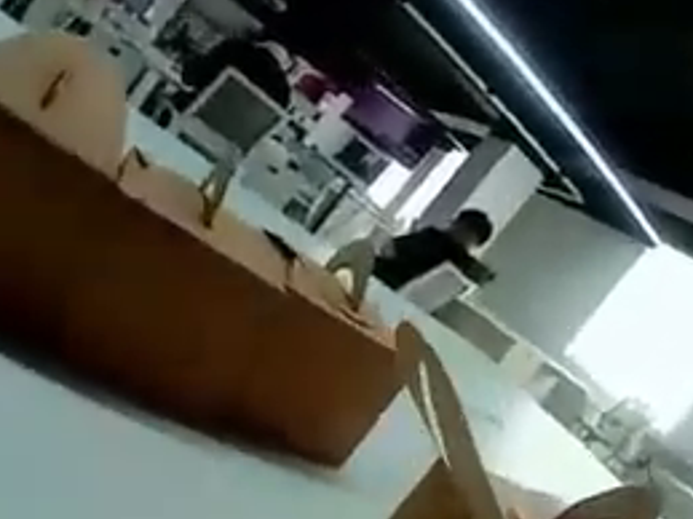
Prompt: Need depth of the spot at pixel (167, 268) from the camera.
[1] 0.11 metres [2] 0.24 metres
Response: [2]

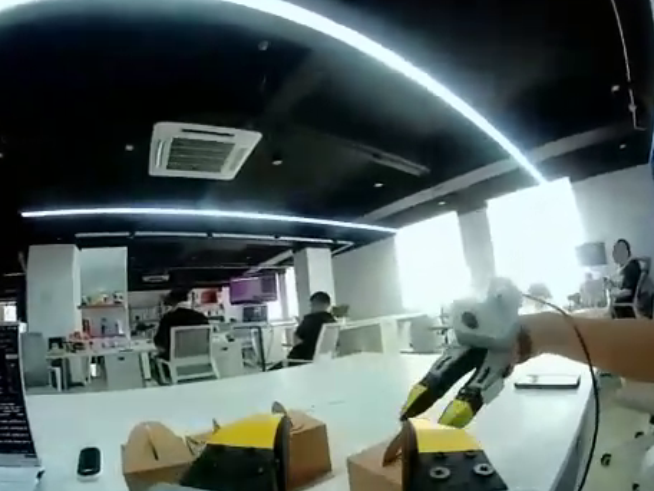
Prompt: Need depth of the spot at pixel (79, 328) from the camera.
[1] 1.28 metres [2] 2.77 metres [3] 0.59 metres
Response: [2]

